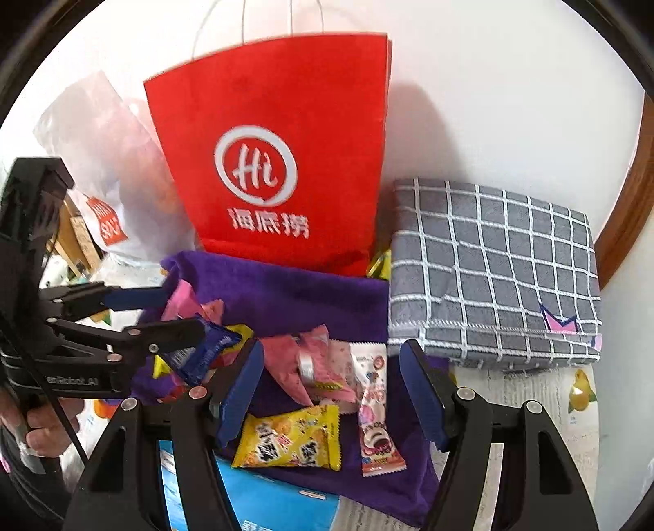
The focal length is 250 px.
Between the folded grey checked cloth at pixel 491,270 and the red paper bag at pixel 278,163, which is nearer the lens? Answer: the red paper bag
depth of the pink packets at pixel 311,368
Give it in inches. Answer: 7.4 in
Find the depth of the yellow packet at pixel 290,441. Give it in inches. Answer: 6.2 in
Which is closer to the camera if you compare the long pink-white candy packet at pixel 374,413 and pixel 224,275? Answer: the long pink-white candy packet at pixel 374,413
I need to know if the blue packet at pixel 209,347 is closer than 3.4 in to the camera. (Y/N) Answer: N
